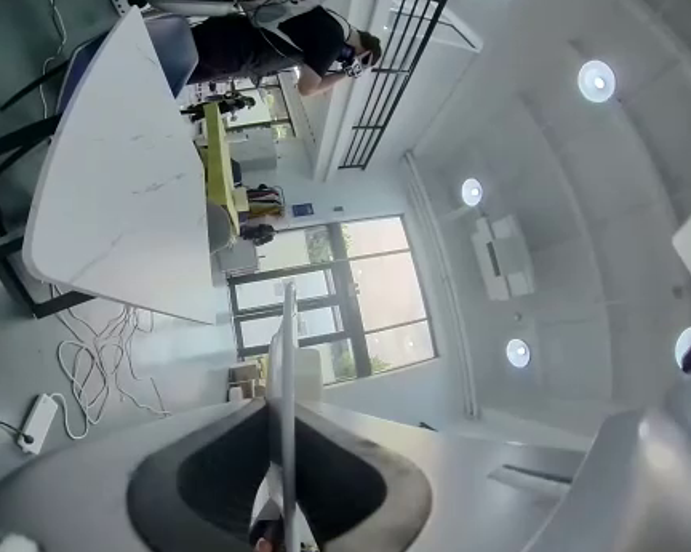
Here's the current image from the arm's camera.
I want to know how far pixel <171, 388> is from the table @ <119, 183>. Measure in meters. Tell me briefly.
From pixel <171, 388> to the table @ <119, 183> it is 1.88 m.

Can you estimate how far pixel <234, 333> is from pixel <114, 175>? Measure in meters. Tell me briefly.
The estimated distance from pixel <234, 333> to pixel <114, 175> is 4.74 m.

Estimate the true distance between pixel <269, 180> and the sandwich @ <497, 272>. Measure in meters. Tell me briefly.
I don't see any sandwich in this image.

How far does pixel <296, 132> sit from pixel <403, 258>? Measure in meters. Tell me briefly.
The straight-line distance between pixel <403, 258> and pixel <296, 132> is 4.02 m.

